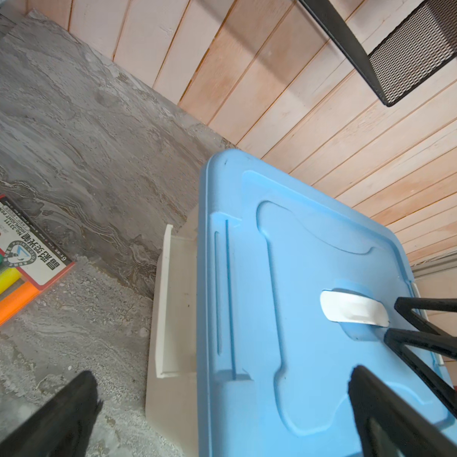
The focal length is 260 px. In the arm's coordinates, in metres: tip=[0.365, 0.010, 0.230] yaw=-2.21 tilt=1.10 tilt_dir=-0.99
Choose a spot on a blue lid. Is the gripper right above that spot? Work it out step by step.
Blue lid: pixel (286, 245)
Where the gripper would land: (95, 393)
Gap right in the image ≈ 0.094 m
Gap up in the image ≈ 0.098 m
Image right, in the arm's axes = (cos(yaw), sin(yaw)) = (cos(-2.21), sin(-2.21)) = (-0.597, -0.803)
Image up, in the arm's axes = (-sin(yaw), cos(yaw)) = (0.803, -0.597)
Move = gap right × image right + gap up × image up = 0.094 × (-0.597, -0.803) + 0.098 × (0.803, -0.597) = (0.023, -0.134) m
New position = tip + move = (0.365, 0.010) + (0.023, -0.134) = (0.388, -0.124) m
Distance to move = √(0.023² + (-0.134)²) = 0.136 m
Lined up (within 0.02 m)? 0.136 ≥ 0.02, so no
